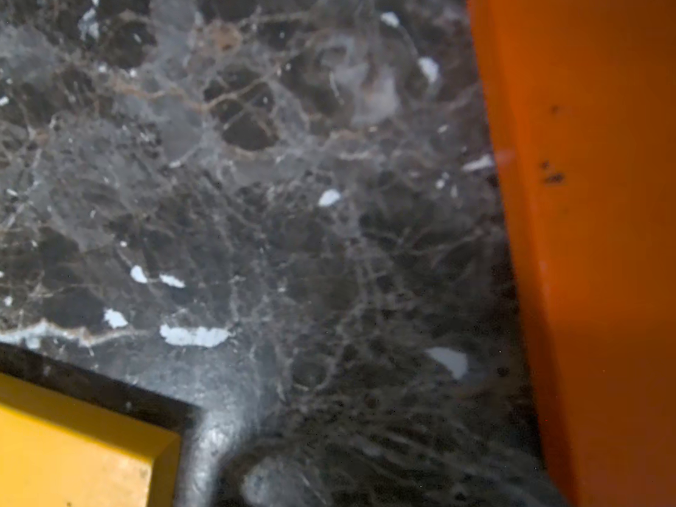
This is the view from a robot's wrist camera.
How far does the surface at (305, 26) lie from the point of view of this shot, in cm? Approximately 9.3 cm.
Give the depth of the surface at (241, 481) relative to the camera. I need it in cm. Approximately 9.4 cm.
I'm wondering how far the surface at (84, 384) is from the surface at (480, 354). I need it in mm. Approximately 98 mm.
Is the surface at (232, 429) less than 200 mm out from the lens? Yes.
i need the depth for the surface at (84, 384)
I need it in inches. Approximately 3.8 in.
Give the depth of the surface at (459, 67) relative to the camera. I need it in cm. Approximately 9.1 cm.
